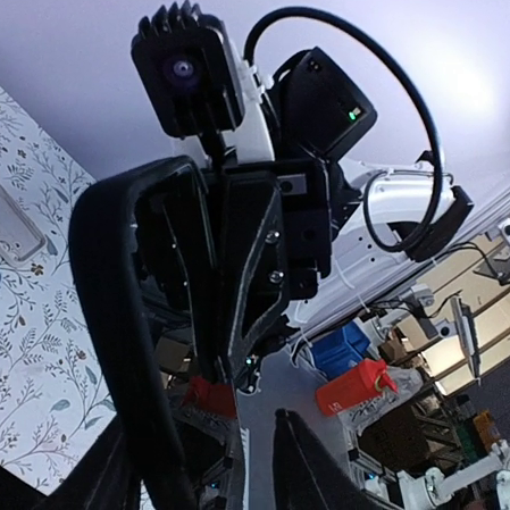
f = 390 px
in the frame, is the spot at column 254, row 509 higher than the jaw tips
no
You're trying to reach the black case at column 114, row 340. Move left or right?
left
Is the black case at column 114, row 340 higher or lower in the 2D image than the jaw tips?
higher
